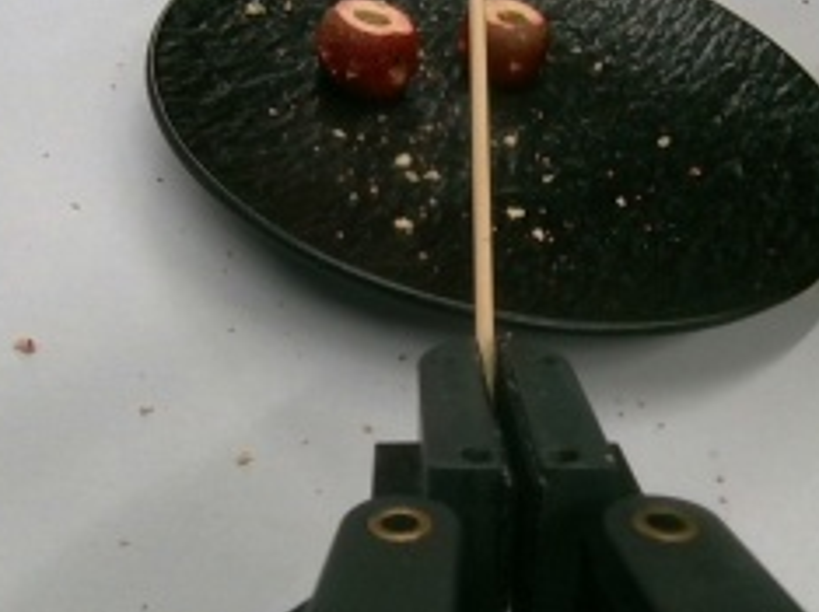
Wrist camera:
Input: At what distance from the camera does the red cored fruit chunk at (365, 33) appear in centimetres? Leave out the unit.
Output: 21.3
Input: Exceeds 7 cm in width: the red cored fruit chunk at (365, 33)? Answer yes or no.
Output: no
